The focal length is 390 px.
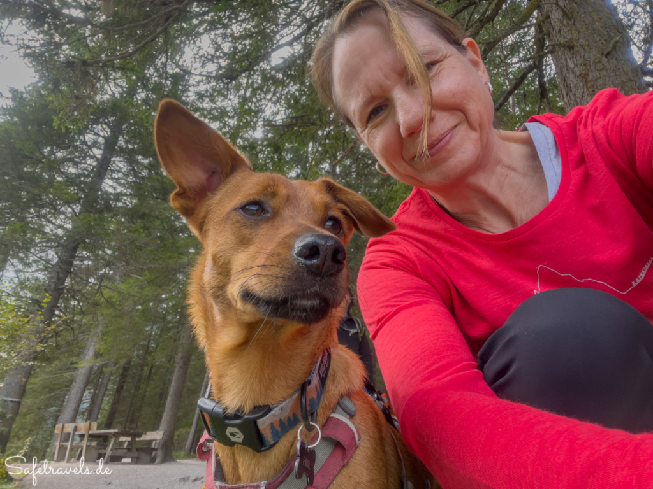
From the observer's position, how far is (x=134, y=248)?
11.6m

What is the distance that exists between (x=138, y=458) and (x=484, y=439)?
16253 millimetres

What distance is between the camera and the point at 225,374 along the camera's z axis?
2010 millimetres

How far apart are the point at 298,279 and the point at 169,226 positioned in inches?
502

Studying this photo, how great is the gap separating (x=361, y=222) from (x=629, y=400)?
1.67 meters

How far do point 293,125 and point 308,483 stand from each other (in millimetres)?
5043

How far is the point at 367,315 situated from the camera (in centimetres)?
209

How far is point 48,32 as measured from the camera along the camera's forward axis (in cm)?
552

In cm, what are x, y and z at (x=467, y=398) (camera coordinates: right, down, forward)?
(46, 51, 126)

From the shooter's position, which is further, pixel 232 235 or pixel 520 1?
pixel 520 1

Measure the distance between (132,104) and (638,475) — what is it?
27.0ft

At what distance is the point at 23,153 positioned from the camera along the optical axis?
12273mm

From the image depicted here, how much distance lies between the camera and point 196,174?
2568mm

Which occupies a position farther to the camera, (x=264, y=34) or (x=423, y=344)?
(x=264, y=34)

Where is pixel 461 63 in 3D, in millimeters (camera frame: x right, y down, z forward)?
(749, -1007, 2139)

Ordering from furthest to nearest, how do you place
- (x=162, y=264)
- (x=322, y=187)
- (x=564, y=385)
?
(x=162, y=264), (x=322, y=187), (x=564, y=385)

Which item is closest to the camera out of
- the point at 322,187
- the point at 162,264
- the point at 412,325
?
the point at 412,325

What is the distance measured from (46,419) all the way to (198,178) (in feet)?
95.5

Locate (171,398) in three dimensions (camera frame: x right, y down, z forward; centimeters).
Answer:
(-606, 601, 1502)

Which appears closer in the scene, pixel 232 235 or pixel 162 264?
pixel 232 235

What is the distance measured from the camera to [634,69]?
144 inches

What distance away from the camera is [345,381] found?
6.75 feet

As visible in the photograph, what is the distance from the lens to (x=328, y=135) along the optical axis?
5855mm
